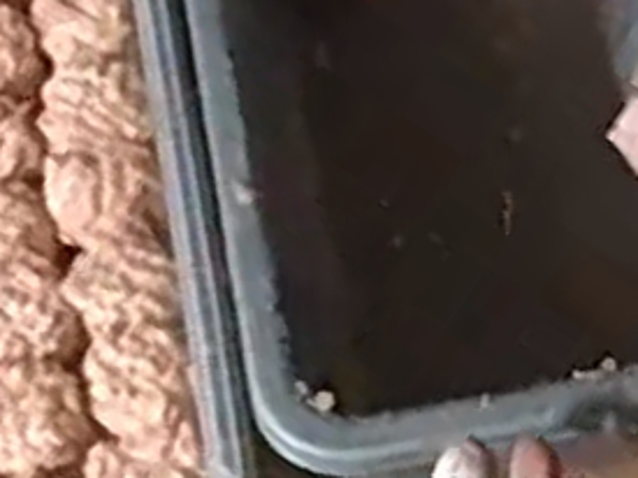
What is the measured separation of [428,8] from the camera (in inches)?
24.33

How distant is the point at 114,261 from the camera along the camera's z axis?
47.6 centimetres

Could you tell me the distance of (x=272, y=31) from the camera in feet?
1.994

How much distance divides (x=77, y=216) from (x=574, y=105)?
0.748 feet

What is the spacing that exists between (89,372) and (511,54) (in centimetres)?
24.8

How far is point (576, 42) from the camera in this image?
61.7cm

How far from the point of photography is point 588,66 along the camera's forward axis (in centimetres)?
61.4

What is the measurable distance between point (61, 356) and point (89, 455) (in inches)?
1.33

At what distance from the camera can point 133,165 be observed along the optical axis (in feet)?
1.617

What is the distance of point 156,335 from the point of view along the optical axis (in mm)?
462

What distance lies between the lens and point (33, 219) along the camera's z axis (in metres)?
0.491

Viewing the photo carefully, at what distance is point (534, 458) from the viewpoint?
37.5 cm

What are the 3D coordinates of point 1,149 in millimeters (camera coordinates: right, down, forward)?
(-107, -30, 504)

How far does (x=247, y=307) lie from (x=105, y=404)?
0.200 feet

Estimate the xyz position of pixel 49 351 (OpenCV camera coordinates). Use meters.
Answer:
(-0.085, 0.035, 0.464)

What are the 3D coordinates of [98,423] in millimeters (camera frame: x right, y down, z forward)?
(-68, 57, 456)

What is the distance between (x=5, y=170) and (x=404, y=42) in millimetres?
191

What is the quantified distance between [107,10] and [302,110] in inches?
4.42
